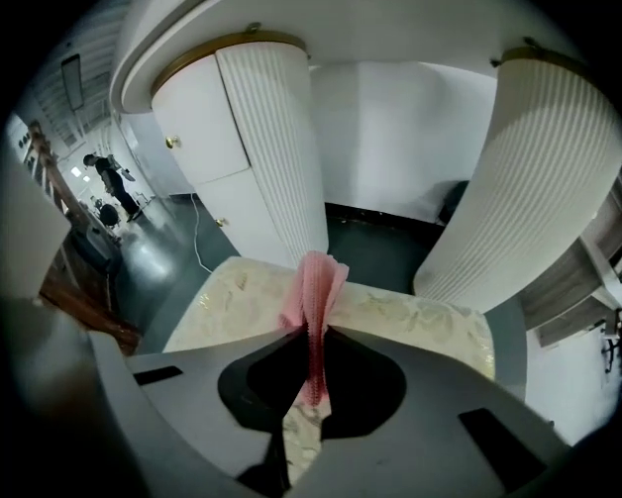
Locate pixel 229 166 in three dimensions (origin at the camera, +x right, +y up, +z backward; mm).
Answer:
(-164, 165, -259)

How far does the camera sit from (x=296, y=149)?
0.998ft

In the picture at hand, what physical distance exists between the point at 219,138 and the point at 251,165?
81mm

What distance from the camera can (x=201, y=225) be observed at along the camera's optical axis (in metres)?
1.10

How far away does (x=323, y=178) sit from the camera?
0.74 metres

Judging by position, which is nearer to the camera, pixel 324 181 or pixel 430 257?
pixel 430 257

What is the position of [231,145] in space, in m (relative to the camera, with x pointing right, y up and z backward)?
(-0.149, 0.194, -0.229)

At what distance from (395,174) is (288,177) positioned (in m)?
0.51

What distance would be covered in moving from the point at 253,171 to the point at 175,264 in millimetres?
1071

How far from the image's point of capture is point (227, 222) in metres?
0.38

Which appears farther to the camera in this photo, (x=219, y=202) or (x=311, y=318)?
(x=219, y=202)

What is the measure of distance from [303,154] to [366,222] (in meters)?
0.61

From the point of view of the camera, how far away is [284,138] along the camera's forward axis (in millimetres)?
270

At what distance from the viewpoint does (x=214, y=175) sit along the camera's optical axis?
0.27 meters

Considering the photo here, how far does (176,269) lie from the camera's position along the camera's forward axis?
831mm

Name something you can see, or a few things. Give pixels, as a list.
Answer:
- pink cloth (313,284)

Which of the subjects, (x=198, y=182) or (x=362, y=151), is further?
(x=362, y=151)

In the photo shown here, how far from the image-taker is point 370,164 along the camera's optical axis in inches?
23.02
